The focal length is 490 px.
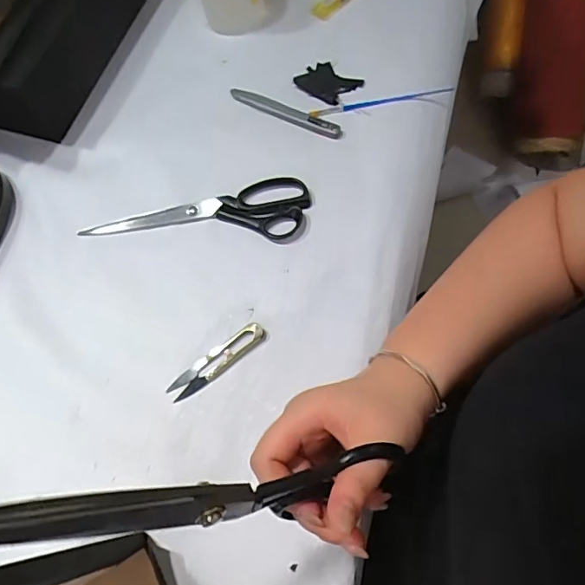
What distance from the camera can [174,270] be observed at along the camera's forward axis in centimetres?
48.9

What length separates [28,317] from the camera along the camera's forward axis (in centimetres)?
48.9

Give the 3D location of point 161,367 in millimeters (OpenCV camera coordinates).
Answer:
(-124, 70, 463)

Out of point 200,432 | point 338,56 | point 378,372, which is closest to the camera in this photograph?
point 378,372

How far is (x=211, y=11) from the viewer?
0.629 m

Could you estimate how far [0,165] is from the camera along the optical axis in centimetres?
54.6

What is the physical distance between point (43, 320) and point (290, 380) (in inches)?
10.05

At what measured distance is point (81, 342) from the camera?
0.472 meters

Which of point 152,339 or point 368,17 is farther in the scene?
point 368,17

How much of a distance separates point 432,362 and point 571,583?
144 mm

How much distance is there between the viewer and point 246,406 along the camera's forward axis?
0.443m

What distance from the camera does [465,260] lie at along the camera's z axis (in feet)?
1.350

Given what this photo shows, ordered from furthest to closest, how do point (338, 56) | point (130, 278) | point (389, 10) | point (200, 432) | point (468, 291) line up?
point (338, 56), point (389, 10), point (130, 278), point (200, 432), point (468, 291)

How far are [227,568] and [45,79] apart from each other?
54.4cm

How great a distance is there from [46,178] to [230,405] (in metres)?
0.336

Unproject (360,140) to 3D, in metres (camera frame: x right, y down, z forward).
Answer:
(0.077, -0.170, 0.539)

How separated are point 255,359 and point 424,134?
1.064 feet

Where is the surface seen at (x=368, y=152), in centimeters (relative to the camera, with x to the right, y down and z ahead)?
(8.6, -15.7, 54.1)

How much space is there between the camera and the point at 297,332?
46.3 centimetres

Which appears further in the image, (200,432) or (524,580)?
(200,432)

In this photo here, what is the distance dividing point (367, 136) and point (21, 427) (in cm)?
45.6

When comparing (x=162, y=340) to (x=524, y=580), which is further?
(x=162, y=340)

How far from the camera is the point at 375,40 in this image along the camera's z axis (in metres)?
0.770
